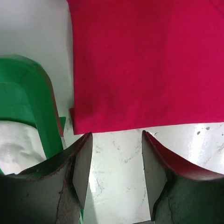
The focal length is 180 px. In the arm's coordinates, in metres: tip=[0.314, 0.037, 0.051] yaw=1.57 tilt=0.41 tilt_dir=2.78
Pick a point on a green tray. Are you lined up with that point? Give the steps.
Green tray: at (13, 88)
Going straight down, the gripper lands at: (111, 116)
Gap right in the picture ≈ -0.080 m
Gap up in the picture ≈ 0.035 m
Picture right, in the arm's axes = (cos(yaw), sin(yaw)) = (cos(1.57), sin(1.57)) = (0.001, 1.000)
Picture up, in the arm's axes = (-sin(yaw), cos(yaw)) = (-1.000, 0.001)
Move = gap right × picture right + gap up × picture up = -0.080 × (0.001, 1.000) + 0.035 × (-1.000, 0.001) = (-0.035, -0.080) m
Goal = tip + move = (0.314, 0.037) + (-0.035, -0.080) = (0.279, -0.043) m
Length of the move = √((-0.035)² + (-0.080)²) = 0.087 m
Lined up (within 0.02 m)? 0.087 ≥ 0.02, so no
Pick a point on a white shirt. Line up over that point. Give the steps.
White shirt: at (8, 140)
Going straight down, the gripper lands at: (111, 116)
Gap right in the picture ≈ -0.095 m
Gap up in the picture ≈ -0.012 m
Picture right, in the arm's axes = (cos(yaw), sin(yaw)) = (cos(1.57), sin(1.57)) = (0.001, 1.000)
Picture up, in the arm's axes = (-sin(yaw), cos(yaw)) = (-1.000, 0.001)
Move = gap right × picture right + gap up × picture up = -0.095 × (0.001, 1.000) + (-0.012) × (-1.000, 0.001) = (0.012, -0.095) m
Goal = tip + move = (0.314, 0.037) + (0.012, -0.095) = (0.326, -0.058) m
Length of the move = √(0.012² + (-0.095)²) = 0.096 m
Lined up before moving (within 0.02 m)? 0.096 ≥ 0.02, so no
